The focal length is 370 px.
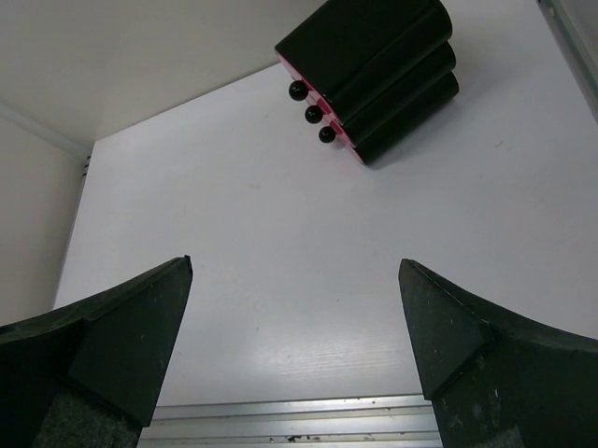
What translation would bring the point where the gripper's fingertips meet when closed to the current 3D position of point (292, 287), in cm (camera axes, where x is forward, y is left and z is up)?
(45.3, 1.8, -8.9)

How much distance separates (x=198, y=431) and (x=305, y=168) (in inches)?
18.90

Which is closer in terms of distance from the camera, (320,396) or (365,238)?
(320,396)

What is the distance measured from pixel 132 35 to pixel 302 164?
45.4 centimetres

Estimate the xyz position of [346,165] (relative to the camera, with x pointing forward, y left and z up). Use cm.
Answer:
(64.9, -6.9, 9.8)

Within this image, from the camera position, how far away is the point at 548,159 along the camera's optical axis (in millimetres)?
509

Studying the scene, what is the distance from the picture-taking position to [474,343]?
8.2 centimetres

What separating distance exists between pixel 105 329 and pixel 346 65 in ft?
1.55

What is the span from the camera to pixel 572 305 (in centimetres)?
43.6

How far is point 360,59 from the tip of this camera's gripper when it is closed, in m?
0.41

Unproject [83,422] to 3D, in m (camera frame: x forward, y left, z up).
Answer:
(0.082, 0.050, -0.045)

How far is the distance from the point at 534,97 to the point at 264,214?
47.8 cm

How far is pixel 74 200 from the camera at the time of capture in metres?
1.01

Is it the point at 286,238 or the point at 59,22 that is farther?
the point at 59,22

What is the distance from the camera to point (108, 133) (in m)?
1.02

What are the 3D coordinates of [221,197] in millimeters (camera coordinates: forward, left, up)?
(746, 173, 49)

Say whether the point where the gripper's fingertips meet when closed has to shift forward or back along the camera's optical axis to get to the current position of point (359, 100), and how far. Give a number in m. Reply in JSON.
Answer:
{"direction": "forward", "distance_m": 0.341}

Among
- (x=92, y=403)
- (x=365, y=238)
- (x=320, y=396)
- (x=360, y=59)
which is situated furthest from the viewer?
(x=365, y=238)

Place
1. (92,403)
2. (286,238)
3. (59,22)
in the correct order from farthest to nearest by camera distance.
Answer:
(59,22)
(286,238)
(92,403)

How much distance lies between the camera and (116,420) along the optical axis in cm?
9.5

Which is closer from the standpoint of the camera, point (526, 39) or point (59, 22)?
point (526, 39)

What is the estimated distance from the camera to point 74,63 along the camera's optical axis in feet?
2.63

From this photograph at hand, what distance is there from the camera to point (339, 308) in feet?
1.82

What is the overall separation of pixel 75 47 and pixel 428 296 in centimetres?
92.7

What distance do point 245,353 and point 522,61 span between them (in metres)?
0.65

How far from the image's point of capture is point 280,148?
0.73 metres

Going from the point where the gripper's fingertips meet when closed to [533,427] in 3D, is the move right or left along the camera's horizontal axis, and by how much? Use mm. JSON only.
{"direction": "right", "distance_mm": 47}
